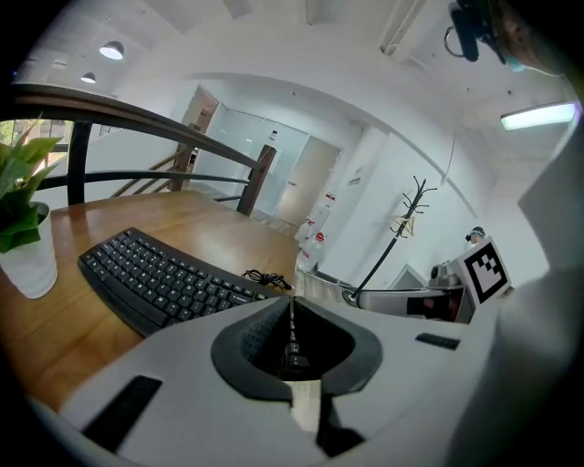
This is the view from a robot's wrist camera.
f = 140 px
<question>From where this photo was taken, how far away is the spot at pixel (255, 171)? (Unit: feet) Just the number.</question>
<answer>4.7</answer>
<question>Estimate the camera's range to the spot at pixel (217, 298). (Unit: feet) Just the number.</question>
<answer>0.6</answer>
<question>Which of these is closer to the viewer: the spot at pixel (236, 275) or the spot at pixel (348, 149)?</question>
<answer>spot at pixel (236, 275)</answer>
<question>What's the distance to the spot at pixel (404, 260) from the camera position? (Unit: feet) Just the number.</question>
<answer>5.3</answer>
